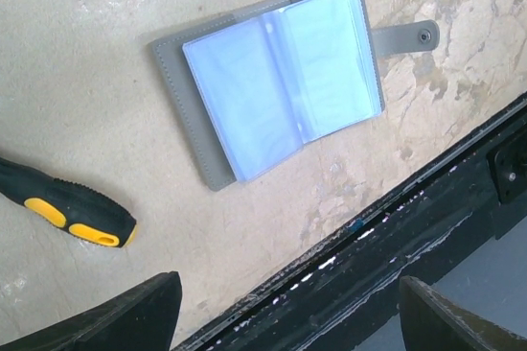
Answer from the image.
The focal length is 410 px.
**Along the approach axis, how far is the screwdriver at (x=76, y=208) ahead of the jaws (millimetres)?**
The gripper's remaining advance to be level with the screwdriver at (x=76, y=208) is 80 mm.

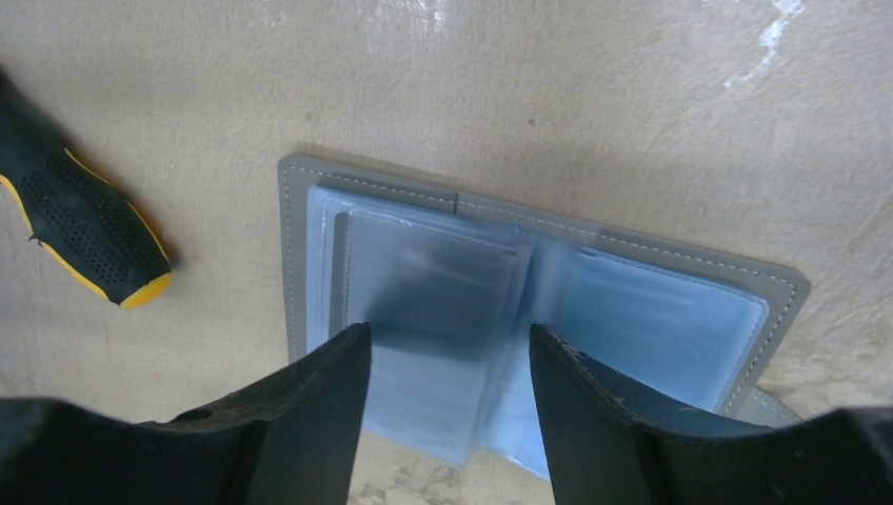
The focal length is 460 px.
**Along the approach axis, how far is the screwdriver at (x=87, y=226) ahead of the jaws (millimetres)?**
The gripper's remaining advance to be level with the screwdriver at (x=87, y=226) is 31 mm.

